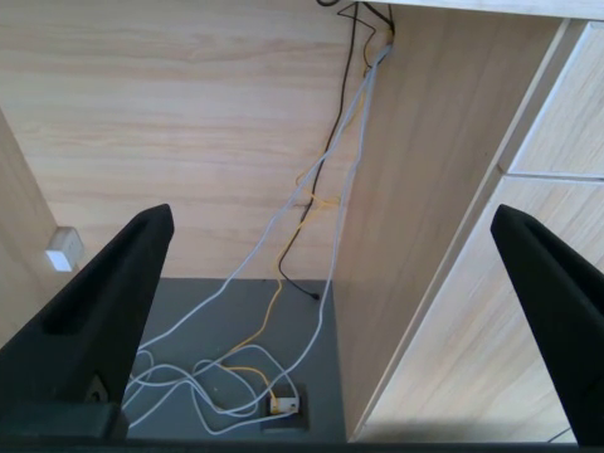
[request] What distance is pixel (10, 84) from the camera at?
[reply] around 80.1 centimeters
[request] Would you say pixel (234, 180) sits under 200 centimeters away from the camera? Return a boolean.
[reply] true
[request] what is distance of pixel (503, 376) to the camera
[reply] around 62.4 centimeters
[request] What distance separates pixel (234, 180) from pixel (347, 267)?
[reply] around 33.0 centimeters
